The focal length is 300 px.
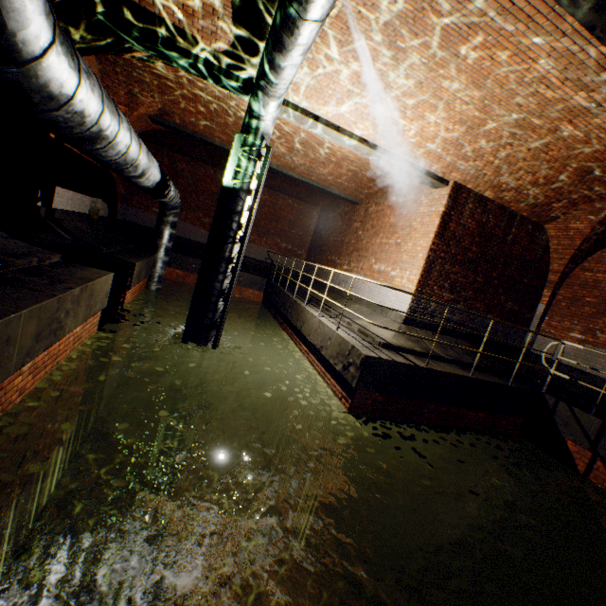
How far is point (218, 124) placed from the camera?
31.9 feet

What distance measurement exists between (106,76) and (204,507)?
1172 centimetres

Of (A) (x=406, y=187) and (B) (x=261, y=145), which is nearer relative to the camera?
(B) (x=261, y=145)

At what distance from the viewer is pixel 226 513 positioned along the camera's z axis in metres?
7.17

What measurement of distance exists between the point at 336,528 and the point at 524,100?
8579 millimetres

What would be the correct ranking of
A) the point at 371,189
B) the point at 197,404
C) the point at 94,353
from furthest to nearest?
the point at 371,189, the point at 197,404, the point at 94,353

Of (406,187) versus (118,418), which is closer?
(118,418)

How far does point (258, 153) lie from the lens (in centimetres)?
636

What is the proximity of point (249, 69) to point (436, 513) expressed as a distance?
34.4ft

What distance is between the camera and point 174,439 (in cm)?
703

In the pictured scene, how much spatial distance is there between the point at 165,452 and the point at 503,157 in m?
10.2

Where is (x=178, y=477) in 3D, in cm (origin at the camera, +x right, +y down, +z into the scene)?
(-298, 418, 725)

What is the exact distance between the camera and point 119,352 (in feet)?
29.1

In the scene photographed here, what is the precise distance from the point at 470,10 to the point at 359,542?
9203 mm

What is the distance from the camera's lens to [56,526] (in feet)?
17.7

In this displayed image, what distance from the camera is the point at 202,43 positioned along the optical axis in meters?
5.53

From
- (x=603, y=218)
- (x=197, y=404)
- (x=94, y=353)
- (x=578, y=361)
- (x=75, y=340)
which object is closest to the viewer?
(x=75, y=340)

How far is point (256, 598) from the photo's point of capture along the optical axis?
216 inches

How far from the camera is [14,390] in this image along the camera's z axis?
3.33 meters

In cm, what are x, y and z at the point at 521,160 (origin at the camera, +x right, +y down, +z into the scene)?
(474, -309, 658)

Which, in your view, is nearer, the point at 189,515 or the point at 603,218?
the point at 189,515

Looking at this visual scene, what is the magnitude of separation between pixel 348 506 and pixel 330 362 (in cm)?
296

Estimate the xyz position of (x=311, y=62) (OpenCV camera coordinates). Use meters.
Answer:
(0.16, -4.29, 5.41)
